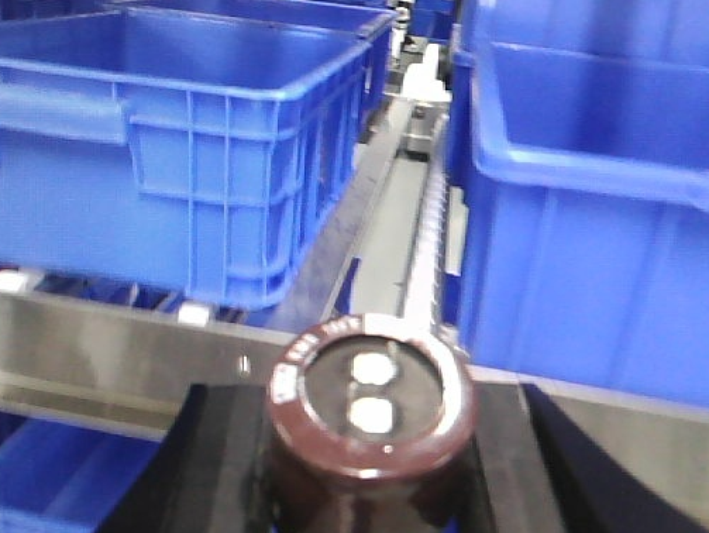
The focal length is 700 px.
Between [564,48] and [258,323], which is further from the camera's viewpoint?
[564,48]

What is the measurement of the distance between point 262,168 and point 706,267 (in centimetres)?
28.2

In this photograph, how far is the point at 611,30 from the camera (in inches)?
31.47

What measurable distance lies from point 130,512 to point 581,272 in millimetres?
398

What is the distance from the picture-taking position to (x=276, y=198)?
0.500 metres

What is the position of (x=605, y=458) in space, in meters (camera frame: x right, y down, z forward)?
(0.032, 0.024, 0.093)

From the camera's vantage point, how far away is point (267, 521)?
9.8cm

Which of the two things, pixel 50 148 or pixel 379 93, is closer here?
pixel 50 148

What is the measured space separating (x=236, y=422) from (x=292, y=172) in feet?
1.327

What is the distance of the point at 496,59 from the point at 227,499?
2.534ft

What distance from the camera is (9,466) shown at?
34.51 inches

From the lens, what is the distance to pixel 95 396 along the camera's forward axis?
0.542 metres

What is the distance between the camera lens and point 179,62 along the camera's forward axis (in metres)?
0.894

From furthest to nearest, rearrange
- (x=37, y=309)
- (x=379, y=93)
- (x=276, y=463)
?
(x=379, y=93), (x=37, y=309), (x=276, y=463)

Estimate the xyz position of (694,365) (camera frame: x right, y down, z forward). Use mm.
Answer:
(216, 63, 466)

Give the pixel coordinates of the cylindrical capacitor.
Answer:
(370, 416)

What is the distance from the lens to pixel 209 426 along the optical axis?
0.103m

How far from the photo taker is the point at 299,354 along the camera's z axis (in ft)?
0.356
